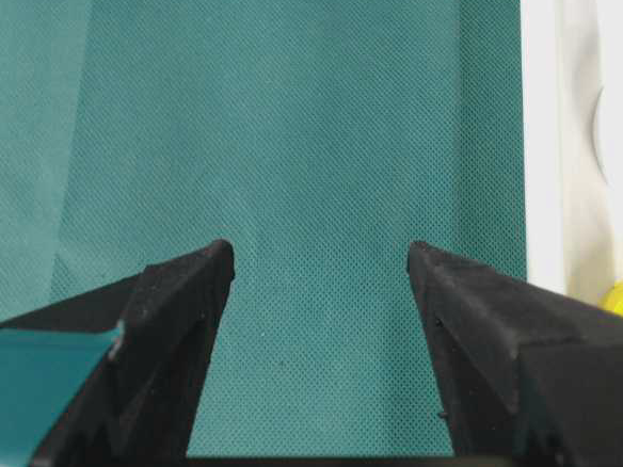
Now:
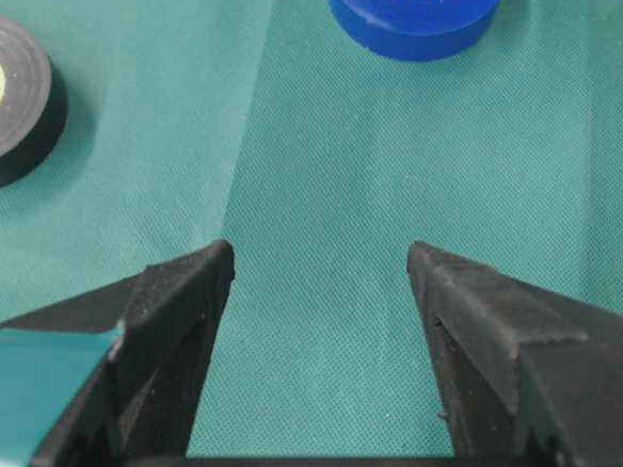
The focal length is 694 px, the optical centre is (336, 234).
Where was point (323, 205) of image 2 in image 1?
[180, 121]
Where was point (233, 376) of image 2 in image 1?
hidden
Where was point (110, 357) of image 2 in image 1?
on the gripper
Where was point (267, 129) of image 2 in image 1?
[112, 43]
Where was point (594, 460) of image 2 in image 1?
on the gripper
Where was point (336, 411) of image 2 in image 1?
hidden
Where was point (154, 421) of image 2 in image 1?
on the gripper
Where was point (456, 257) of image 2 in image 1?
on the gripper
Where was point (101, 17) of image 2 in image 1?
out of view
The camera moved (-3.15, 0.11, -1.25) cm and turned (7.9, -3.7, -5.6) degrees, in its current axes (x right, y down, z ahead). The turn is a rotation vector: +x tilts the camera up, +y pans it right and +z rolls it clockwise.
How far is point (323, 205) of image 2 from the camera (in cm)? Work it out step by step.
In image 1: (180, 121)
Lens distortion: small
Corrected for the turn = (180, 121) rotated by (-7.9, 3.7, 5.6) degrees = (235, 206)
Shift in x = 235 - 323 = -88 px
Pixels from centre = 235 - 336 = -101 px
Depth = (focal length · move right - pixels from centre · move ahead) / shift = (694 · (-3.15) - (-101) · (-1.25)) / (-88) = (-2186.1 - 126.25) / (-88) = -2312.35 / (-88) = 26.3 cm
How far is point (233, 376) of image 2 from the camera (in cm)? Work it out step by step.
In image 1: hidden, so can't triangulate
Estimated depth ≈ 24.0 cm
